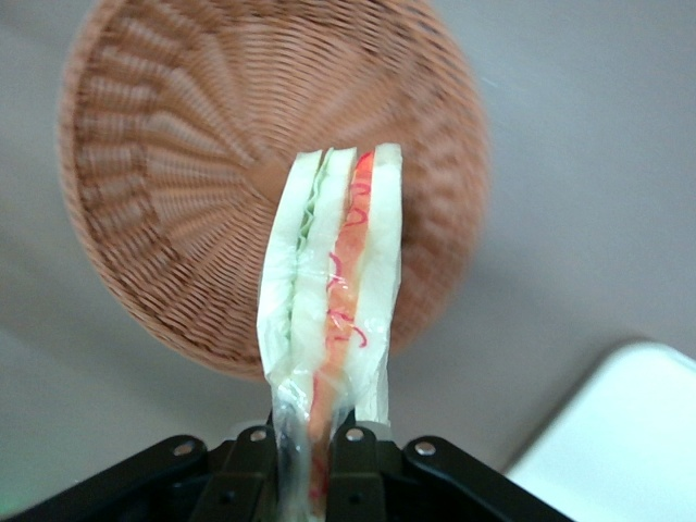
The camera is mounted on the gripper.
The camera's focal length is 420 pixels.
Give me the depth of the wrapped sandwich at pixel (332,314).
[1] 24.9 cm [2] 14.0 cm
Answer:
2
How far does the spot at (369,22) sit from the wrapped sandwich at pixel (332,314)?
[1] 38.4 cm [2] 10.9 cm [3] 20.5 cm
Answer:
3
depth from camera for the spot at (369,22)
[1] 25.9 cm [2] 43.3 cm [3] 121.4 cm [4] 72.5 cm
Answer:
1
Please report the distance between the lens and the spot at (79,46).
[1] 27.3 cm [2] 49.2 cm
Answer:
1
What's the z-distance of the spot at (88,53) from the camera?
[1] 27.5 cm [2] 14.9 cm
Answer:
1
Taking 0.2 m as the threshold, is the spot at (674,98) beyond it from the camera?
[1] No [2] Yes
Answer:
2
